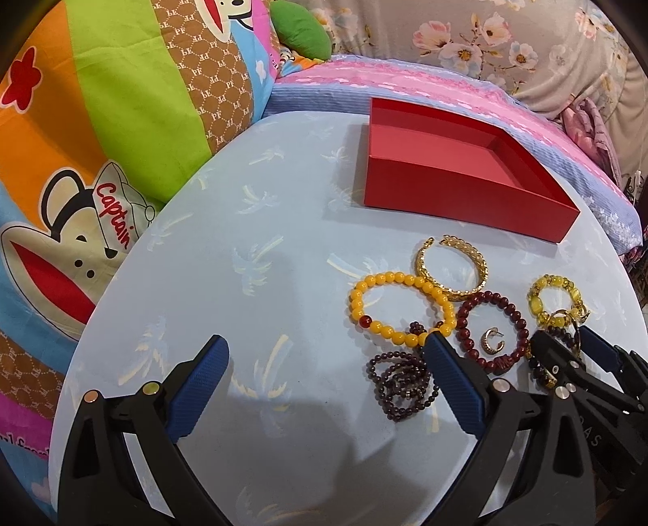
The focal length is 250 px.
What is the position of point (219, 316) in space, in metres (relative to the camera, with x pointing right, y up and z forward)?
(-0.068, -0.035, 0.148)

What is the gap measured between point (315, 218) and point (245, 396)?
0.15m

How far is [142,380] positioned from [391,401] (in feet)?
0.50

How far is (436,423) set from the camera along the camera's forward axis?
10.6cm

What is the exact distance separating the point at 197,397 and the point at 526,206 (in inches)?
10.83

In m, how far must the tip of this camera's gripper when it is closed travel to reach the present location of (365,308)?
0.04

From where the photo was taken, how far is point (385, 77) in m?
0.55

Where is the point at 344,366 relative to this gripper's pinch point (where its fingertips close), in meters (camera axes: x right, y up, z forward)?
(0.011, -0.023, -0.001)

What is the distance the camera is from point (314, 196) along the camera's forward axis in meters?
0.23

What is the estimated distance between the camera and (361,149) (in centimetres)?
29.4

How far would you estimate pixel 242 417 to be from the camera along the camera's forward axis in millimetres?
109

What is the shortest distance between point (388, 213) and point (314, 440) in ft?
0.60

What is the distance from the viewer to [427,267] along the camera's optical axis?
0.571 ft

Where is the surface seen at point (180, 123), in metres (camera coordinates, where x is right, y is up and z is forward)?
(-0.177, 0.171, 0.233)

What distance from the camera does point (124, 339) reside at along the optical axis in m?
0.13

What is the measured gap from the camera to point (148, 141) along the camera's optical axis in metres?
0.20

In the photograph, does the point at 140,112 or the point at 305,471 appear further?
the point at 140,112

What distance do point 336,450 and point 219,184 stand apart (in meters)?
0.26

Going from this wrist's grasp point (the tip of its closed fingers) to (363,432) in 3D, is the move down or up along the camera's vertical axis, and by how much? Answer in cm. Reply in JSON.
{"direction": "down", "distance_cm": 5.3}

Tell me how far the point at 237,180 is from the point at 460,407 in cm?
26.9

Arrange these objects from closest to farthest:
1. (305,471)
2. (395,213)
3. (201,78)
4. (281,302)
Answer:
(305,471) < (281,302) < (395,213) < (201,78)

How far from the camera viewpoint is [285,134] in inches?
13.08

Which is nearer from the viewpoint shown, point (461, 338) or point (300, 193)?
point (461, 338)

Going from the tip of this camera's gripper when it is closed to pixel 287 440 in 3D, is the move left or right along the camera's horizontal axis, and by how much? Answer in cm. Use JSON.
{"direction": "left", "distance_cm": 1.9}

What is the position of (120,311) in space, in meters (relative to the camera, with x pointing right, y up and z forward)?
(-0.159, -0.038, 0.144)

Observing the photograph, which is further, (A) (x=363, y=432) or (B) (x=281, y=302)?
(B) (x=281, y=302)

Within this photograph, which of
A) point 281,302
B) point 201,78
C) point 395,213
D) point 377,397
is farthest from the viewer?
point 201,78
